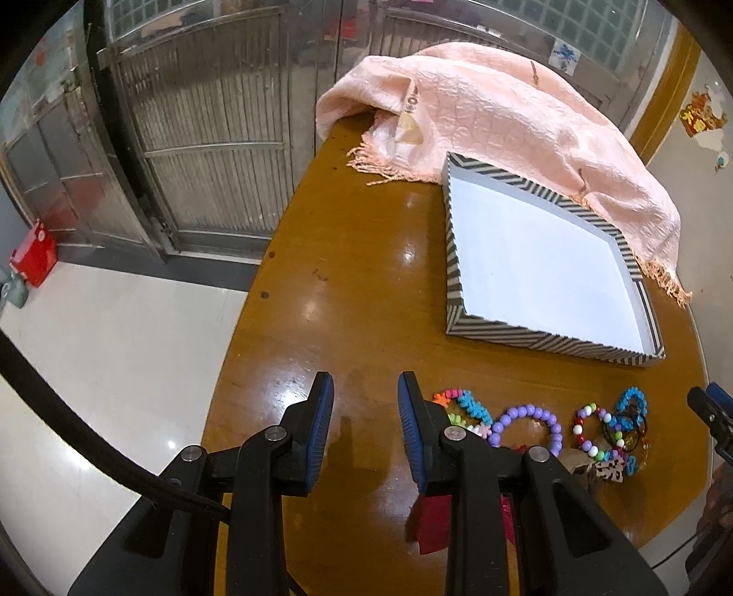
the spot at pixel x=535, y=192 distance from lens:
31cm
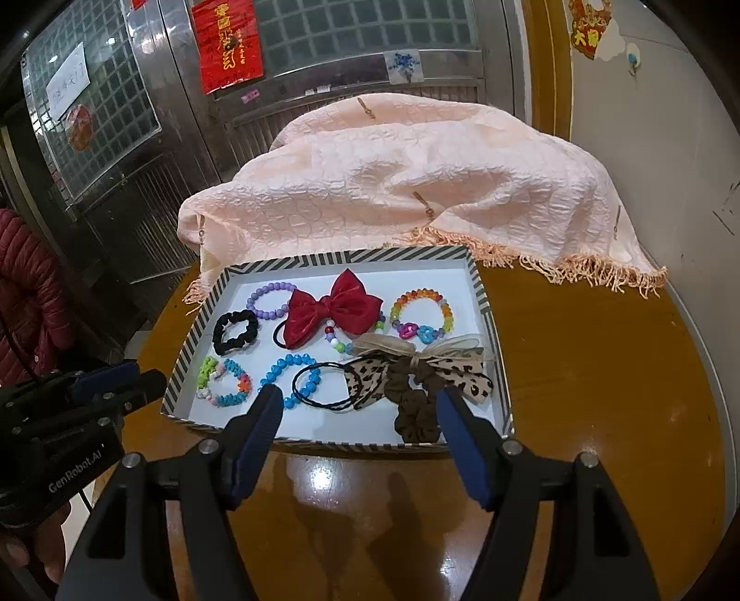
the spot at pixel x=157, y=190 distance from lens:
67cm
